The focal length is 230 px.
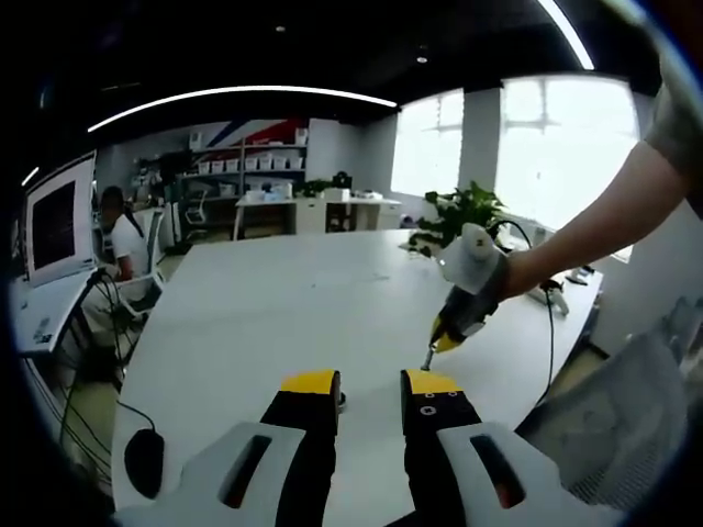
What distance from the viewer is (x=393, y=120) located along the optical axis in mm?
3866

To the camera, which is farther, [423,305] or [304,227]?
[304,227]

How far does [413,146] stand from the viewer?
3.503m

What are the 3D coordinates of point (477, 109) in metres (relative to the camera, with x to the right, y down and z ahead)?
(1.390, -1.965, 2.134)

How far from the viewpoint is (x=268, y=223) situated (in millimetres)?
4365

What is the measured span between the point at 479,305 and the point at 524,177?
240.7 cm

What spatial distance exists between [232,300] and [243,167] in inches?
192.42

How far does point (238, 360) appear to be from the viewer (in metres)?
0.355

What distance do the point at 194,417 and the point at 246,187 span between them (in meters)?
5.207

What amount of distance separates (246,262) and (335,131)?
5204 mm

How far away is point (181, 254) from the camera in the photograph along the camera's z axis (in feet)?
9.282

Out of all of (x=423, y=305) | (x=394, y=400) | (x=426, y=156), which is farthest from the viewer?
(x=426, y=156)

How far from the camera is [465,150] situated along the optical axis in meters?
2.476

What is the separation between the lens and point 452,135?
8.948 feet

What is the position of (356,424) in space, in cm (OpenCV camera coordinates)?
(-1.2, 22.0, 27.3)

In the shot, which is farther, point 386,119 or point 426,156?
point 386,119

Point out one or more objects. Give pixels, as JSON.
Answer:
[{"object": "seated person", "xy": [119, 236]}]

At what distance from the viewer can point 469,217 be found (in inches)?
36.28
